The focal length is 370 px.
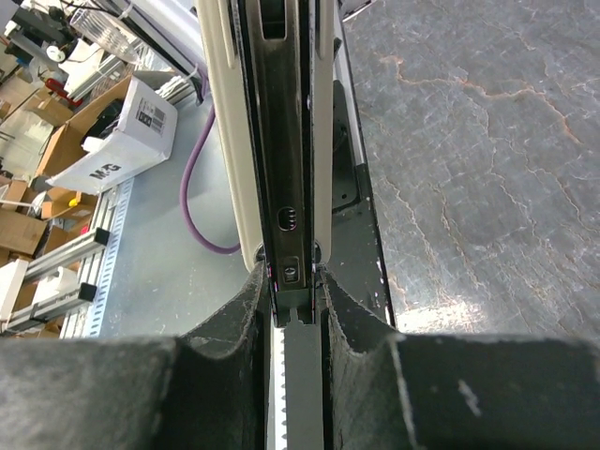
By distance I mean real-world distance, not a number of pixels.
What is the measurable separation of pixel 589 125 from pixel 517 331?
18.5 cm

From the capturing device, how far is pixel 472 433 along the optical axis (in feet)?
0.096

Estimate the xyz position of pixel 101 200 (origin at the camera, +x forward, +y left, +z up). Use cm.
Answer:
(77.3, 41.7, 5.5)

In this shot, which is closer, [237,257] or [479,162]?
[479,162]

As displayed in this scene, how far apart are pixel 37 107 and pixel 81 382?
462.2cm

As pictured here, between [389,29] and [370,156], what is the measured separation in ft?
0.671

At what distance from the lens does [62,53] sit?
105.7 centimetres

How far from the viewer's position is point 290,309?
137mm

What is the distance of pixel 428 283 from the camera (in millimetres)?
326

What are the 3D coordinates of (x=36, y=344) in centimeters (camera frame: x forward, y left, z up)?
(3.4, 2.5, -1.1)

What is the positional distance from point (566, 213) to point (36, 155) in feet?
15.077

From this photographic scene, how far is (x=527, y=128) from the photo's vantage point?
33.4cm

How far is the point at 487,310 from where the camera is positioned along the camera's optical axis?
29.1cm

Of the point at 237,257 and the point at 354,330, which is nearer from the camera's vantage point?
the point at 354,330

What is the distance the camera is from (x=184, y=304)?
1.608ft

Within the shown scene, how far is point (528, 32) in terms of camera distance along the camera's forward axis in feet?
1.230

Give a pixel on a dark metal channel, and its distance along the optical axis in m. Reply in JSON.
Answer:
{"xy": [282, 112], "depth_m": 0.093}

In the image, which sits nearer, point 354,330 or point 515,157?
point 354,330
